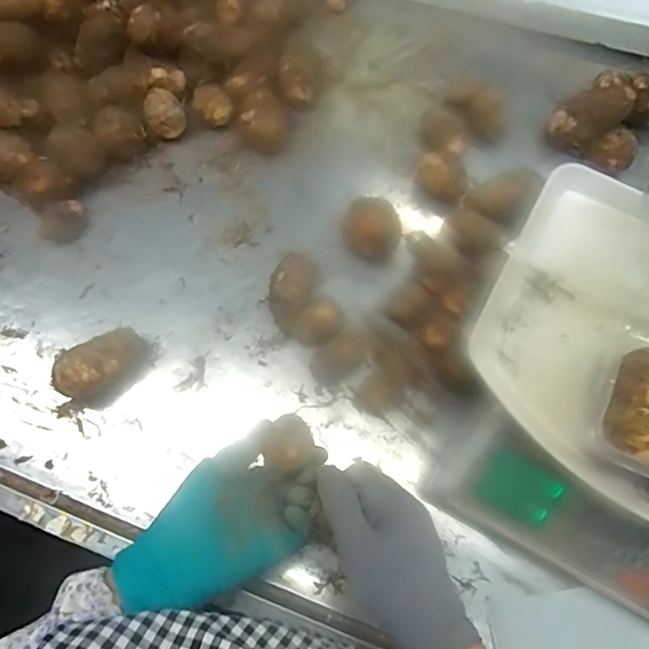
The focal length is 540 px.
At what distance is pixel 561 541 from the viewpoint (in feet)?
1.450

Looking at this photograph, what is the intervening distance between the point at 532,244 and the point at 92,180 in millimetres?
457

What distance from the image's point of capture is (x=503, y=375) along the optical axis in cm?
40.5

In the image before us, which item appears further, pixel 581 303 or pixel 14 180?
pixel 14 180

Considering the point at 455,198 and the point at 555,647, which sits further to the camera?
the point at 455,198

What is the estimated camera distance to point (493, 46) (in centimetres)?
66.4

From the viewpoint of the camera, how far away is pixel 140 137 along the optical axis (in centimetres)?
59.9

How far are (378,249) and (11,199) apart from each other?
40.9cm

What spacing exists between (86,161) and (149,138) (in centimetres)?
7.2

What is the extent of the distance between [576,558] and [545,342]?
7.22 inches

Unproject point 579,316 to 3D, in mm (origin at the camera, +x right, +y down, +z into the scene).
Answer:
(196, -6, 417)

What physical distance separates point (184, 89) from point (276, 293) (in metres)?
0.286

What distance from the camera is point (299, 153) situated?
609 mm

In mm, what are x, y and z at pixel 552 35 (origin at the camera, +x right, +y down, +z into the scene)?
(278, -352, 661)

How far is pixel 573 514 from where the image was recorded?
436 mm

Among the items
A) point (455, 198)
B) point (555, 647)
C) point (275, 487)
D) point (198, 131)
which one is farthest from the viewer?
point (198, 131)

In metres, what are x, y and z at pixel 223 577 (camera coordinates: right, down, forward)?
(-0.067, 0.168, 0.359)

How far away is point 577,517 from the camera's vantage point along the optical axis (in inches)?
17.15

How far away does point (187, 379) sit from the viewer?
52.3cm

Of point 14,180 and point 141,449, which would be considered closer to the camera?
point 141,449

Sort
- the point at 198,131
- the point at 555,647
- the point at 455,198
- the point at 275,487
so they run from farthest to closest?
the point at 198,131
the point at 455,198
the point at 555,647
the point at 275,487

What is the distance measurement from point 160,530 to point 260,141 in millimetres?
424

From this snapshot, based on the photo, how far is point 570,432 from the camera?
0.383 m
